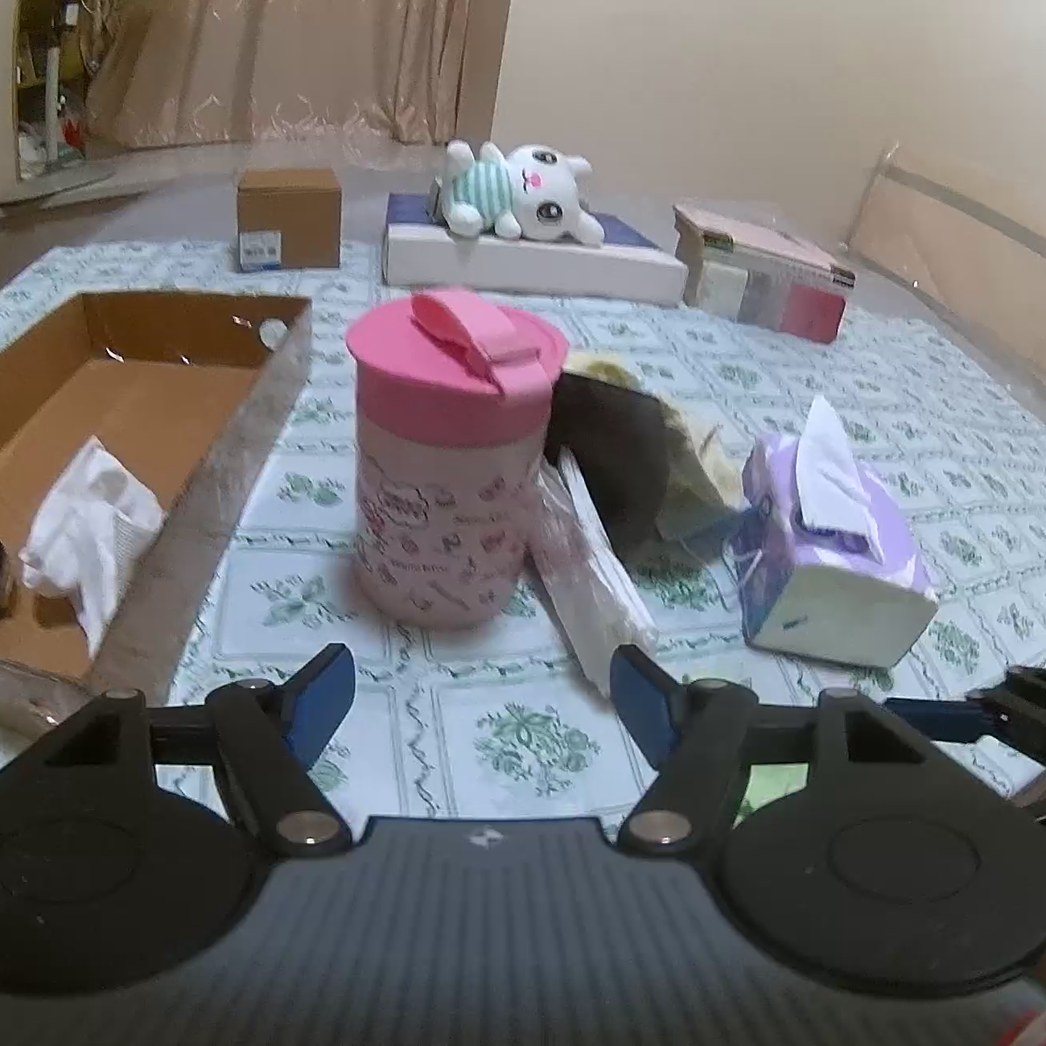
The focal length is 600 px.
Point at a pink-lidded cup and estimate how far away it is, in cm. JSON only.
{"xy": [458, 372], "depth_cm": 21.2}
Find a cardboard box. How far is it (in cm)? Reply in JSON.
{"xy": [422, 256], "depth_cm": 60.8}
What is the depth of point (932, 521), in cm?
41.5
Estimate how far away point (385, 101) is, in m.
1.757
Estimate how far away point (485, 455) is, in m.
0.229
